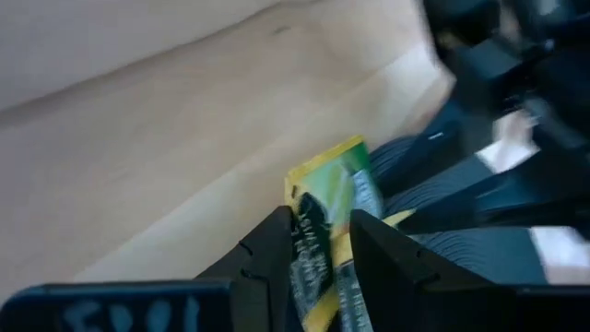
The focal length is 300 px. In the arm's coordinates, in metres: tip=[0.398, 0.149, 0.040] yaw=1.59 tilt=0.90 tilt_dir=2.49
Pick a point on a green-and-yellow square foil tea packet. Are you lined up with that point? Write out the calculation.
Green-and-yellow square foil tea packet: pixel (334, 199)
Spot straight below the gripper: (307, 223)
Offset right in the image ≈ 0.016 m
Offset up in the image ≈ 0.012 m
Image right, in the arm's axes = (cos(yaw), sin(yaw)) = (cos(1.59), sin(1.59)) = (-0.019, 1.000)
Image up, in the arm's axes = (-sin(yaw), cos(yaw)) = (-1.000, -0.019)
Move = offset right · image right + offset up · image up = 0.016 · (-0.019, 1.000) + 0.012 · (-1.000, -0.019) = (-0.012, 0.016) m
Target = tip + move = (0.398, 0.149) + (-0.012, 0.016) = (0.386, 0.165) m
Length of the move = √((-0.012)² + 0.016²) = 0.02000 m
Lined up (within 0.02 m)? 0.02000 ≥ 0.02, so no
